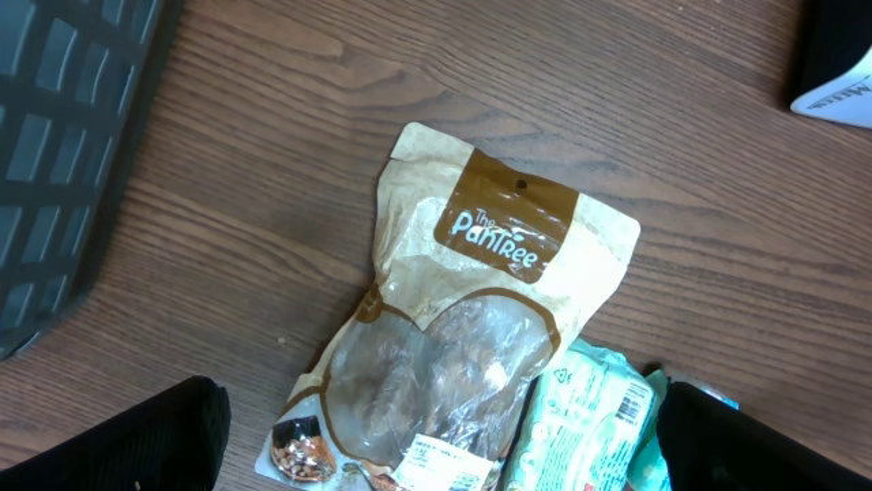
Tell me the gap between the fingertips and the brown Pantree pouch near (504, 251). Roughly is fine. 0.16 meters.
